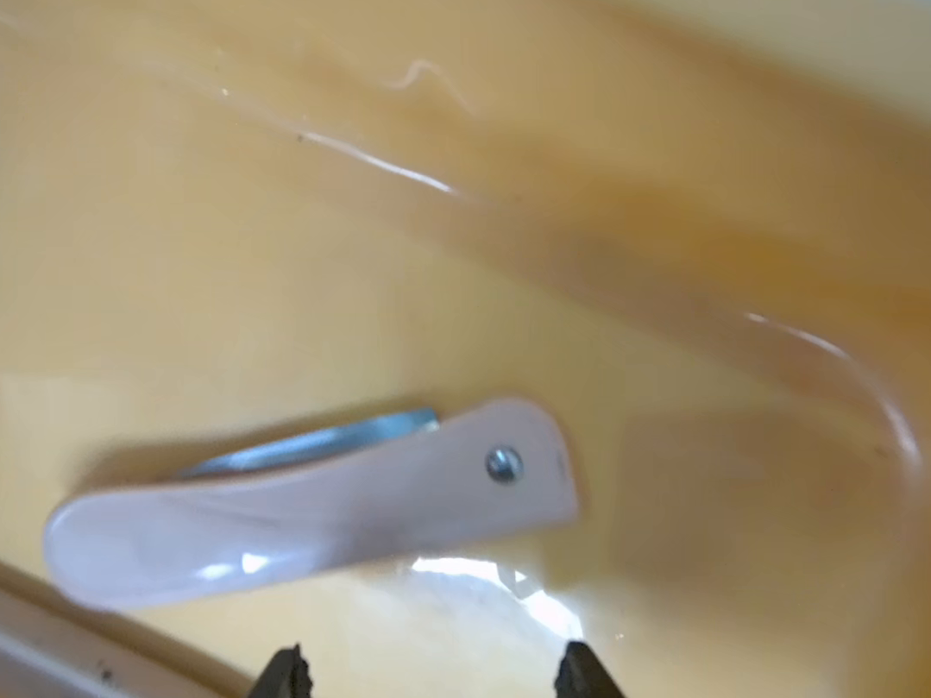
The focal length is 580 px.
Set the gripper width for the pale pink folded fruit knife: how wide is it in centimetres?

Approx. 2.6 cm

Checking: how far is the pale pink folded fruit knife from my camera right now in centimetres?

Approx. 10.9 cm

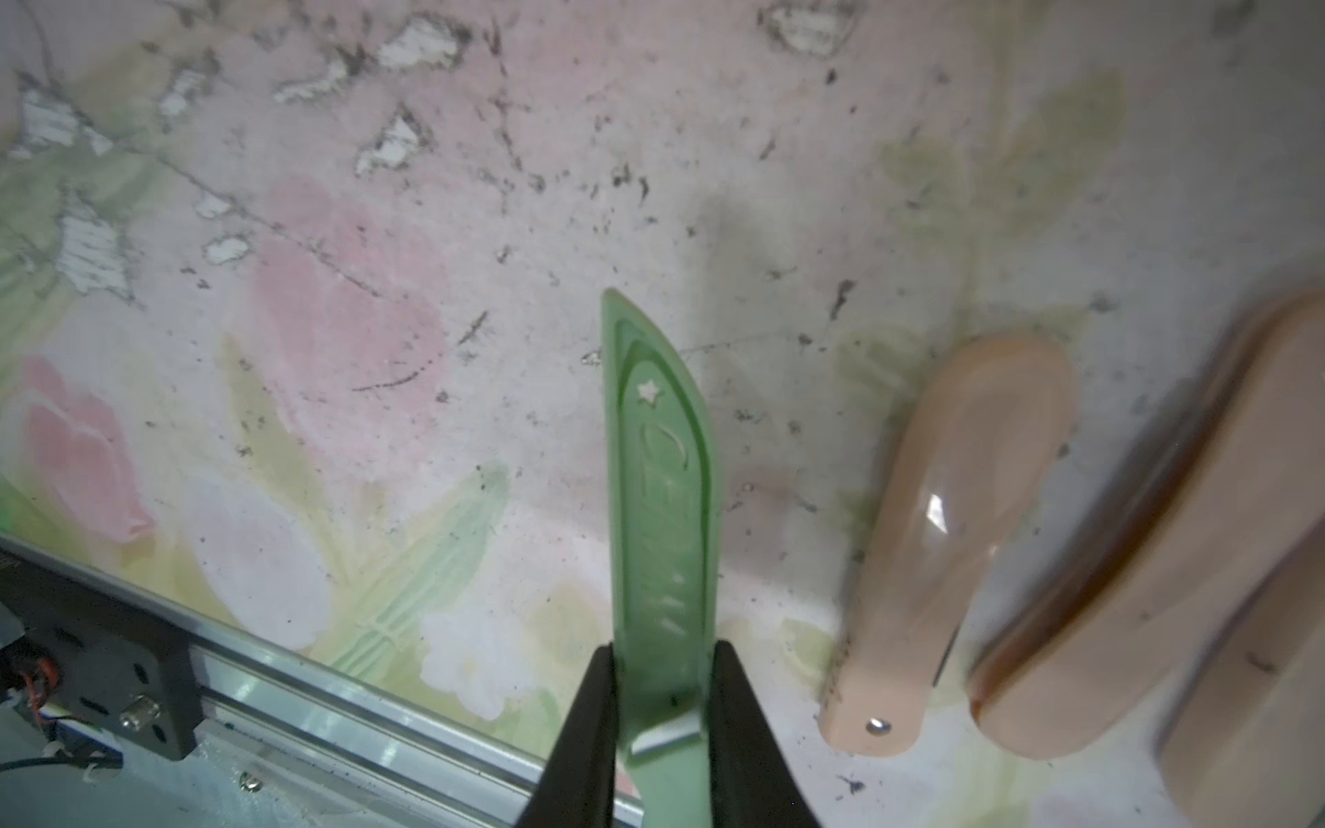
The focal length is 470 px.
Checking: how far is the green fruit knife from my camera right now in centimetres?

Approx. 8.0 cm

